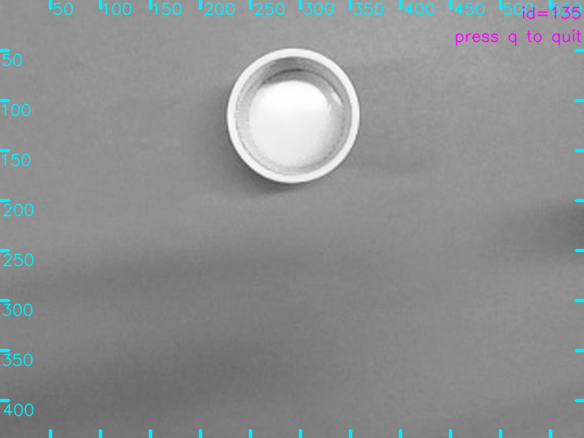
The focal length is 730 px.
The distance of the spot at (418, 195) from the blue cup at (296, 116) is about 0.119 m.
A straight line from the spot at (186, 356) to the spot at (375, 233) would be 0.191 m long.
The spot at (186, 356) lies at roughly 0.613 m from the camera.
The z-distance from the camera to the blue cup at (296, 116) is 0.577 m.
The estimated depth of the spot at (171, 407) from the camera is 0.618 m.
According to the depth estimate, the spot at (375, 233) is 0.601 m from the camera.
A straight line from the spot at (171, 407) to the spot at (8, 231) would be 0.203 m long.
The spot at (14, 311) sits 0.611 m from the camera.
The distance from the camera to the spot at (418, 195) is 0.597 m.
